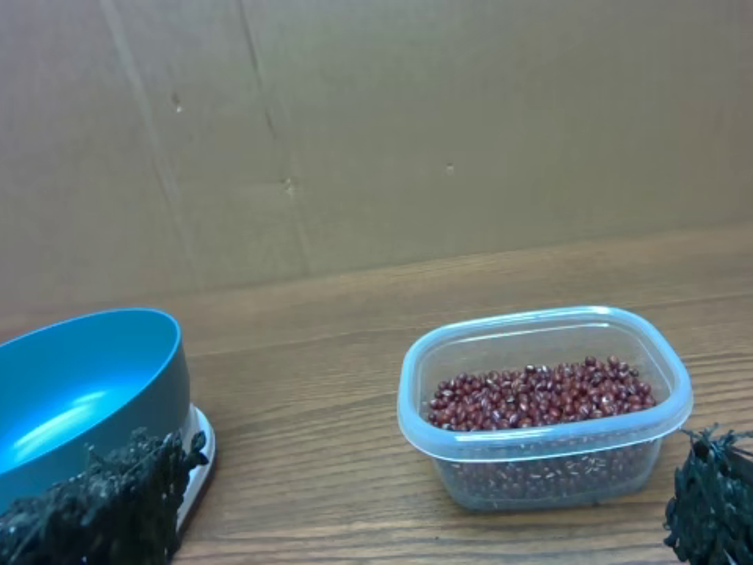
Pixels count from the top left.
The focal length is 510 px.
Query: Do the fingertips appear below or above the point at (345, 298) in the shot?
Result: Below
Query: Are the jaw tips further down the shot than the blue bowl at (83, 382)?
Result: Yes
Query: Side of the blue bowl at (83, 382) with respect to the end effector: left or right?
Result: Left
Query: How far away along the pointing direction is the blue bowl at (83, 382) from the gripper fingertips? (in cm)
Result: About 23.5 centimeters
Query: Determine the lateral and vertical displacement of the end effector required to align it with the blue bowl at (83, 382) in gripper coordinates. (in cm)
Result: Left by 26.3 centimeters, down by 15.3 centimeters
